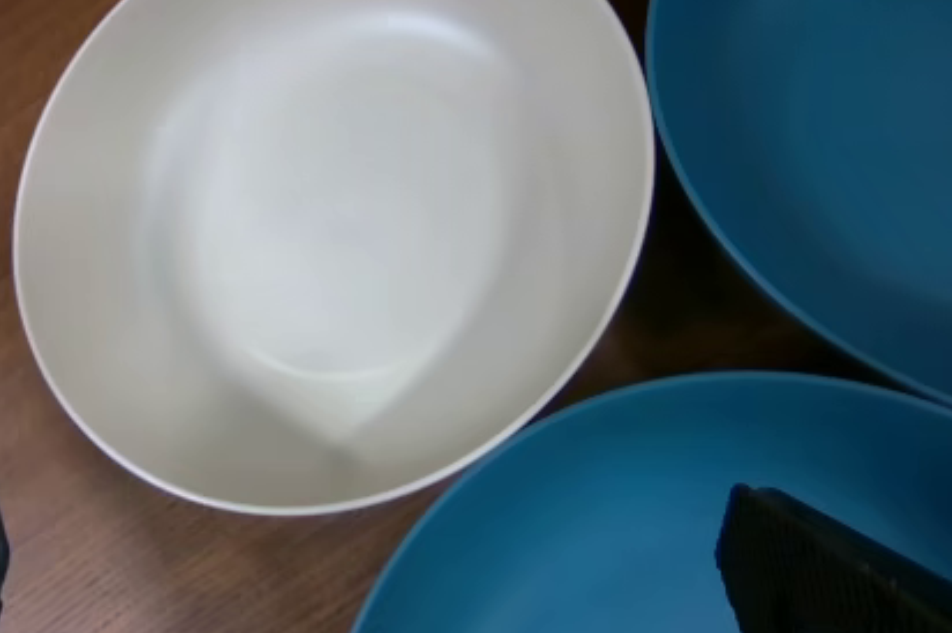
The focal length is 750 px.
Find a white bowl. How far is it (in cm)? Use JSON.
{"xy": [338, 169], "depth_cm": 27.7}
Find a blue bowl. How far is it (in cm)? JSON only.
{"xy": [888, 38], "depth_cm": 24.2}
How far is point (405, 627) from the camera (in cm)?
19.2
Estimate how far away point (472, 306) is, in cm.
24.8
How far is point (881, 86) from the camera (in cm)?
23.8
